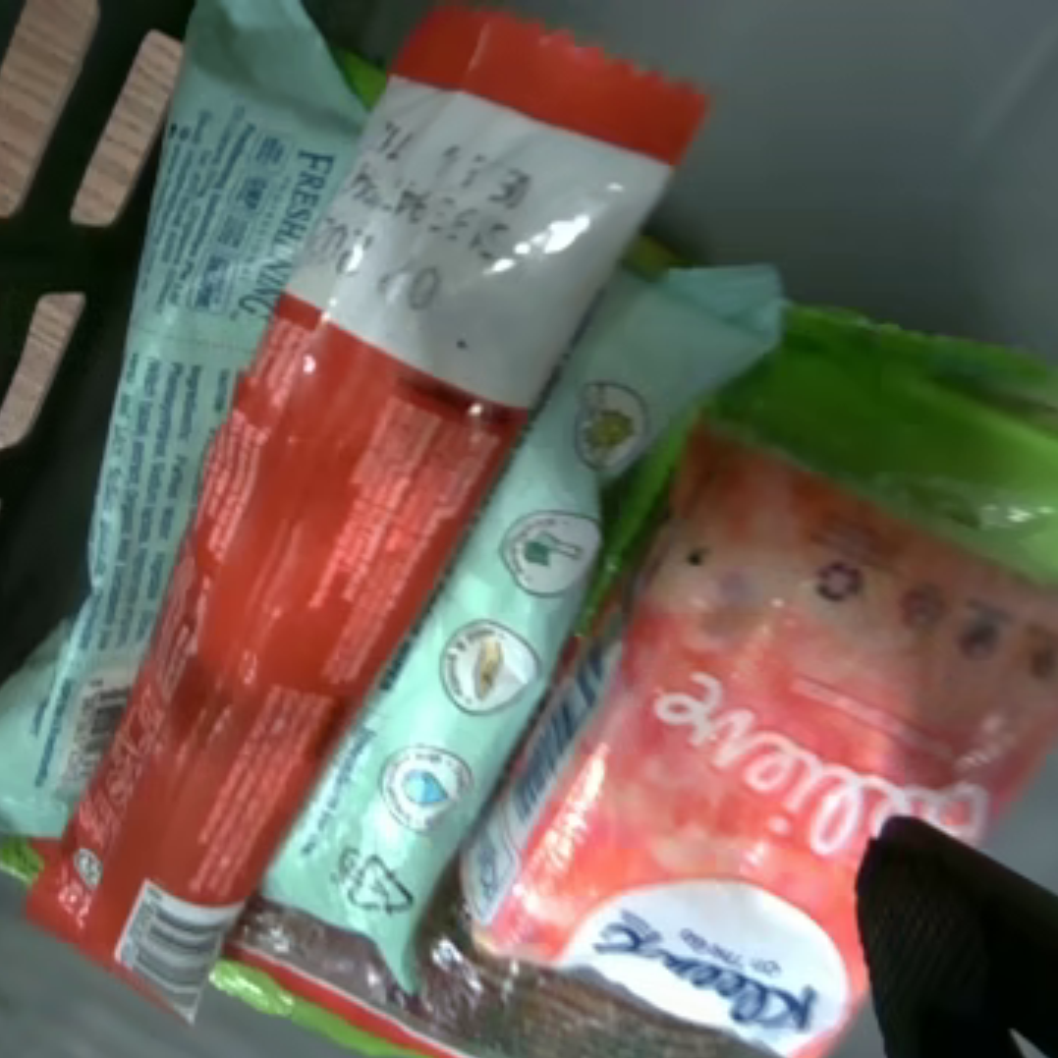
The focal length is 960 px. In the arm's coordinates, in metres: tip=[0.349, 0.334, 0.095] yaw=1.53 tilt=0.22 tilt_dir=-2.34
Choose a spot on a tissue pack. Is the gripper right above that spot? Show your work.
Tissue pack: pixel (773, 797)
Where the gripper would land: (434, 684)
Gap right in the image ≈ 0.044 m
Gap up in the image ≈ -0.007 m
Image right, in the arm's axes = (cos(yaw), sin(yaw)) = (cos(1.53), sin(1.53)) = (0.041, 0.999)
Image up, in the arm's axes = (-sin(yaw), cos(yaw)) = (-0.999, 0.041)
Move = gap right · image right + gap up · image up = 0.044 · (0.041, 0.999) + (-0.007) · (-0.999, 0.041) = (0.009, 0.044) m
Target = tip + move = (0.349, 0.334) + (0.009, 0.044) = (0.358, 0.378) m
Length of the move = √(0.009² + 0.044²) = 0.045 m
Lined up (within 0.02 m)? 0.045 ≥ 0.02, so no
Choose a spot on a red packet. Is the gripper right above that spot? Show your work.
Red packet: pixel (361, 505)
Where the gripper would land: (434, 684)
Gap right in the image ≈ -0.010 m
Gap up in the image ≈ 0.027 m
Image right, in the arm's axes = (cos(yaw), sin(yaw)) = (cos(1.53), sin(1.53)) = (0.041, 0.999)
Image up, in the arm's axes = (-sin(yaw), cos(yaw)) = (-0.999, 0.041)
Move = gap right · image right + gap up · image up = -0.010 · (0.041, 0.999) + 0.027 · (-0.999, 0.041) = (-0.027, -0.009) m
Target = tip + move = (0.349, 0.334) + (-0.027, -0.009) = (0.322, 0.325) m
Length of the move = √((-0.027)² + (-0.009)²) = 0.028 m
Lined up (within 0.02 m)? 0.028 ≥ 0.02, so no
